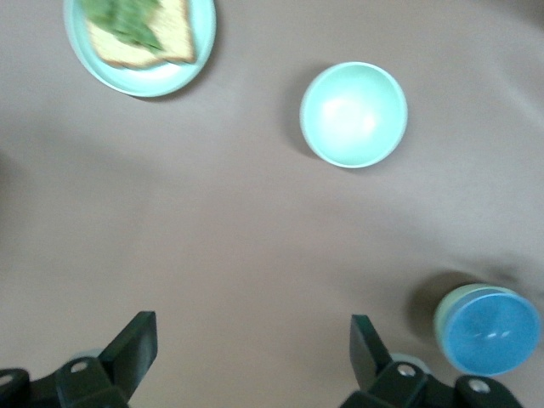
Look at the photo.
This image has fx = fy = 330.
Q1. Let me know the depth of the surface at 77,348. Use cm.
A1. 56.0 centimeters

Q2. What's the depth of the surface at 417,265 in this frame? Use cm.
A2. 52.4 centimeters

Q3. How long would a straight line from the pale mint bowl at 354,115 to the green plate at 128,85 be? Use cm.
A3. 32.8 centimeters

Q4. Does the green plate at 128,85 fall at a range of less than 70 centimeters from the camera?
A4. Yes

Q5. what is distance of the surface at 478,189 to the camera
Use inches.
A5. 19.7 inches

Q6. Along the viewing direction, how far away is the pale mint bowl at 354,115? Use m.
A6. 0.471 meters

